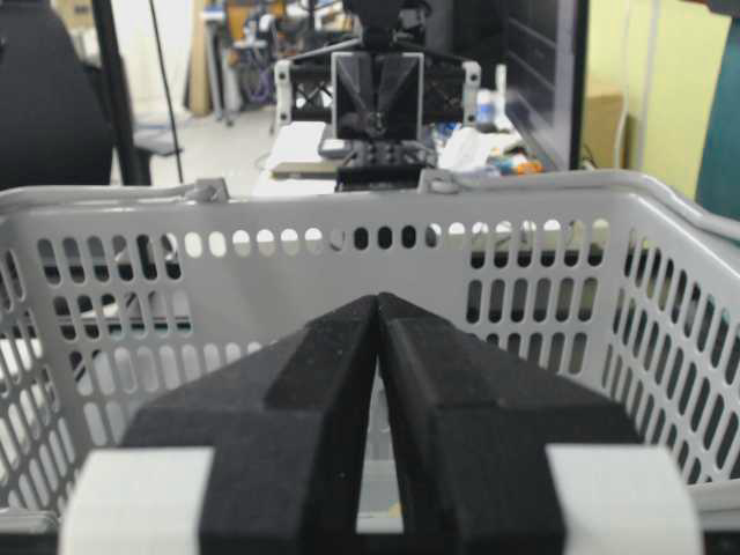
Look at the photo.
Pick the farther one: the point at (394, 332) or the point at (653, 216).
The point at (653, 216)
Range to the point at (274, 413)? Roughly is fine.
9 cm
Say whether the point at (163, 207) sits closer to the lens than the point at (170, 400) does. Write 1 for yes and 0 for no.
0
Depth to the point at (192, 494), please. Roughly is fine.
8 cm
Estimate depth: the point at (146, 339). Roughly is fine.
48 cm
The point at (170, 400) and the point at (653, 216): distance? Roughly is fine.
40 cm
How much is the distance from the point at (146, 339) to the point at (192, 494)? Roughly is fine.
43 cm
